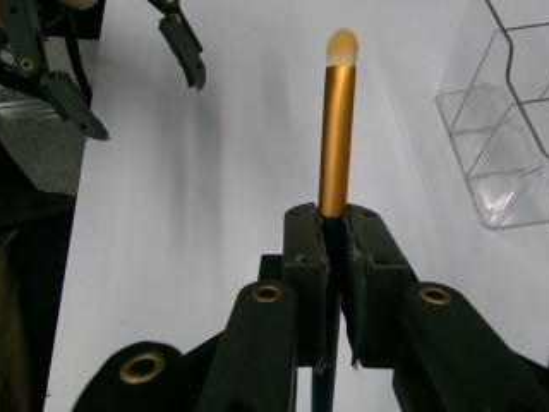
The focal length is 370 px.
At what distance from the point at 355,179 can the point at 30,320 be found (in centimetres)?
34.0

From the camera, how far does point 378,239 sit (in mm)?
82

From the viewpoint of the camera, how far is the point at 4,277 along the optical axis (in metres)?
0.382

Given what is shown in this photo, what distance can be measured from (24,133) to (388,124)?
1.360 m

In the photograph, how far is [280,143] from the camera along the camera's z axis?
308 millimetres

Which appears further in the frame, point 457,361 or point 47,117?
point 47,117

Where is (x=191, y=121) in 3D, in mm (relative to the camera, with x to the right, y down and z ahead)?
(-72, -74, 329)

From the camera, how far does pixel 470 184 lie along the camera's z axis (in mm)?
265

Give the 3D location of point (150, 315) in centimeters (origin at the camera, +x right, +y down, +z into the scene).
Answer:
(-8.4, 7.4, 25.5)

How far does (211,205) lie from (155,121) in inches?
4.08

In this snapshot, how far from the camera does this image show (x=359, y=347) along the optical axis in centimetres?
7.6

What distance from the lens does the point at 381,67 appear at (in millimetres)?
334

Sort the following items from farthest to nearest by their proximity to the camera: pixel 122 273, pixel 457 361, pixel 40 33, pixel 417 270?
1. pixel 122 273
2. pixel 417 270
3. pixel 40 33
4. pixel 457 361

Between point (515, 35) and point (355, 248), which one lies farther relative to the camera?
point (515, 35)

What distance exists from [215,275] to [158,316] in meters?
0.046

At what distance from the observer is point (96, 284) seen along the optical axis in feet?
0.885

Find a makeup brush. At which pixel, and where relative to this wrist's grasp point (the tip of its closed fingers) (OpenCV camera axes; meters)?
(337, 129), offset (0.001, -0.024, -0.025)

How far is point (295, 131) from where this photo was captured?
0.312 meters
